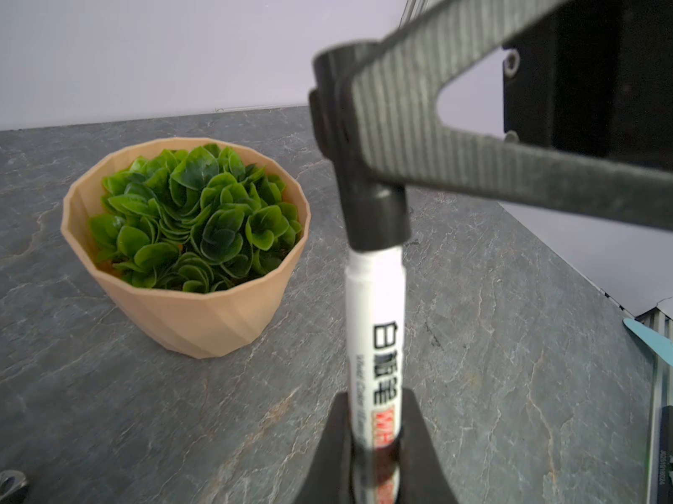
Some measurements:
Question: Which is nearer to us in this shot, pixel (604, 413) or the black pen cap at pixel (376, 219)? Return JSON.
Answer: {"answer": "black pen cap at pixel (376, 219)"}

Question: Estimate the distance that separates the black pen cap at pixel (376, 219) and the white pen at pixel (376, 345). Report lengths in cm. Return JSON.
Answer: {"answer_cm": 2.5}

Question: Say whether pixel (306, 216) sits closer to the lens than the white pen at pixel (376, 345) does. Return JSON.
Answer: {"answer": false}

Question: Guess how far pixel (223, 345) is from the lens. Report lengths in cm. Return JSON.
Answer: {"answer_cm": 22.9}

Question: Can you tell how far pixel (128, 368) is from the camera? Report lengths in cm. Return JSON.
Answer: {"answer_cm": 24.0}

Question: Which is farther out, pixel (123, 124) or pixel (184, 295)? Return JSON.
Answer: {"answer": "pixel (123, 124)"}

